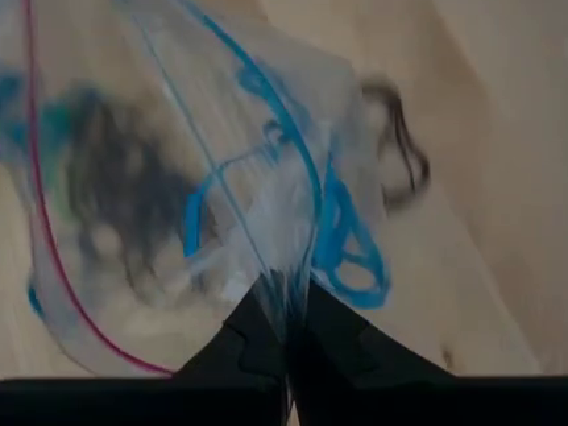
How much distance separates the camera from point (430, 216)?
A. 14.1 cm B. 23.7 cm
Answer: B
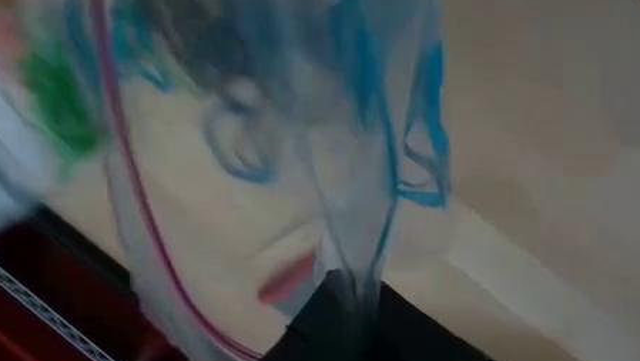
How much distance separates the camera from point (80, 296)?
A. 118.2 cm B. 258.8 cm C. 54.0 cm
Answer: A
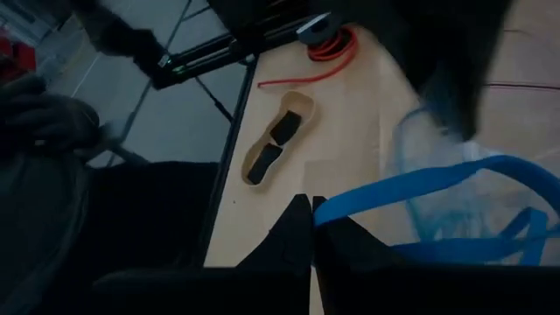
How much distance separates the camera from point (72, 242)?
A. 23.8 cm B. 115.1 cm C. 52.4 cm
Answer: C
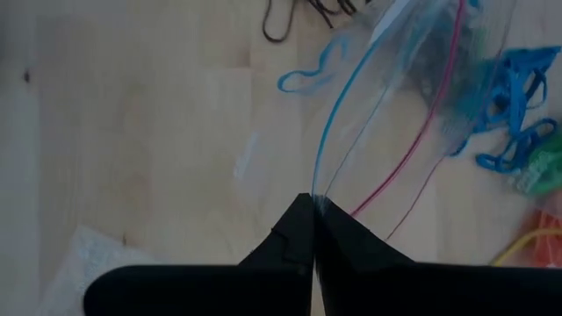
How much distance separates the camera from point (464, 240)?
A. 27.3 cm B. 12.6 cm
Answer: A
